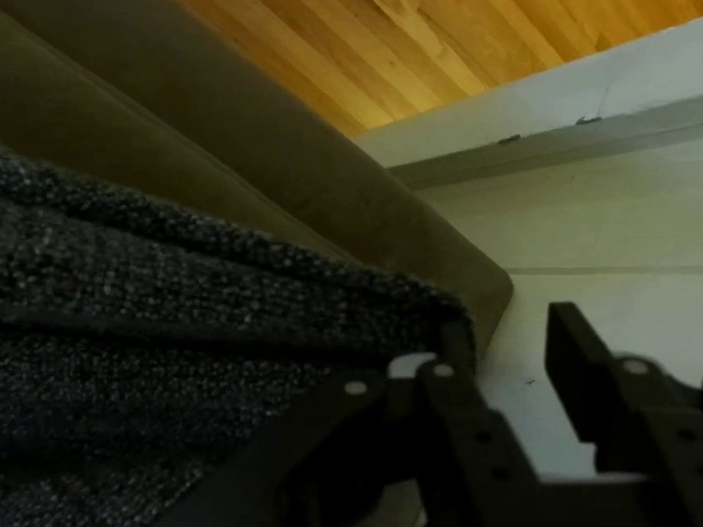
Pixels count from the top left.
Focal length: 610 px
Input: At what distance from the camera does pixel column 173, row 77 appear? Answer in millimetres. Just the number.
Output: 297
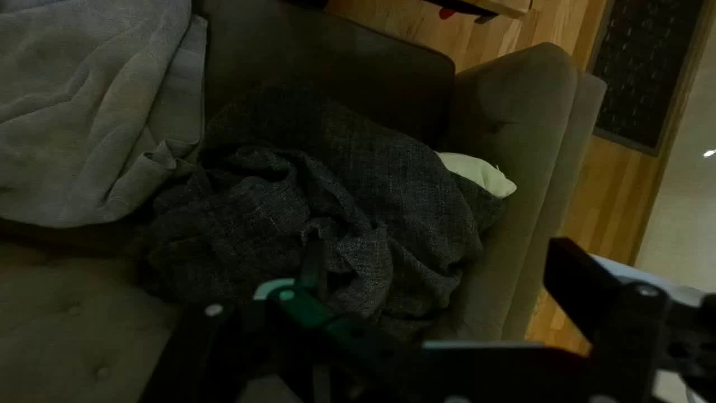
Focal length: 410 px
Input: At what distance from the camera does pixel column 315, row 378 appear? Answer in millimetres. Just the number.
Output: 99
